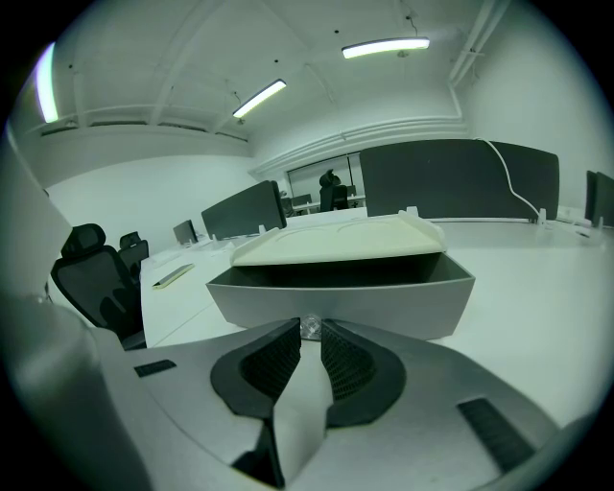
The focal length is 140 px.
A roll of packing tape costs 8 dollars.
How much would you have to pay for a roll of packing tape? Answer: 8 dollars
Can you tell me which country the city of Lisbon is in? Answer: Lisbon is in Portugal.
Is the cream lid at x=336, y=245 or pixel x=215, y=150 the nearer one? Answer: Pretty sure it's the cream lid at x=336, y=245.
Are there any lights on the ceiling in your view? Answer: Yes, there are long, bright lights on the ceiling.
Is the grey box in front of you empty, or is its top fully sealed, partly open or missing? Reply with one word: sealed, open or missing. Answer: Open
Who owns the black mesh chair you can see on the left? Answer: I can't tell who owns the chair from this photo.
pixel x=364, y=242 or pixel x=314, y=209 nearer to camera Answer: Pixel x=364, y=242 sits closer.
